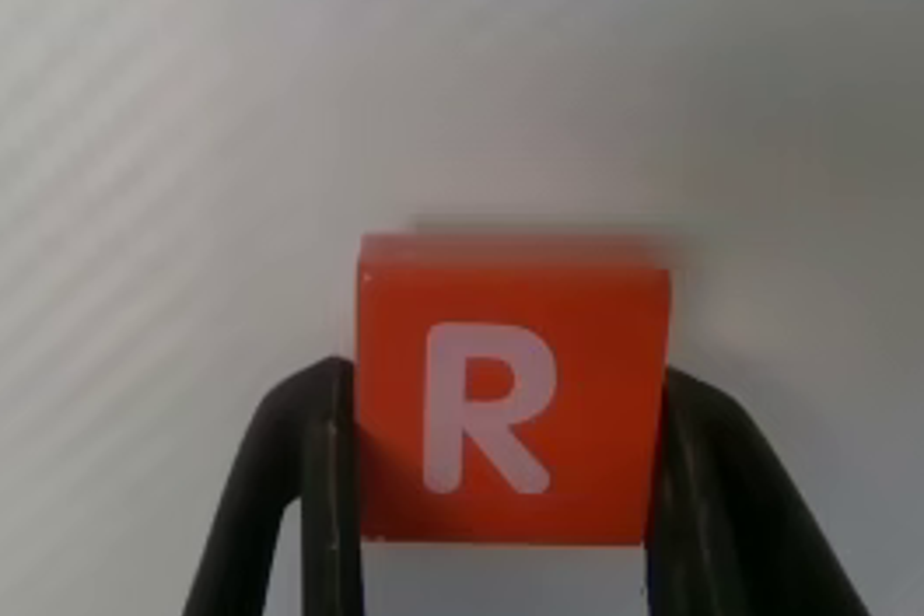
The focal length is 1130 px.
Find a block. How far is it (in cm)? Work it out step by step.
Pixel: (505, 323)
Edges: (358, 390), (659, 390)
Size in the image = 659 - 358 = 301 px
Real size ≈ 2.9 cm
Distance from the camera = focal length × real size / size in the image = 1130 × 2.9 / 301 = 10.9 cm
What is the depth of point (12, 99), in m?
0.126
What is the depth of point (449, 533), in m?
0.115
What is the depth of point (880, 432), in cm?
13.9
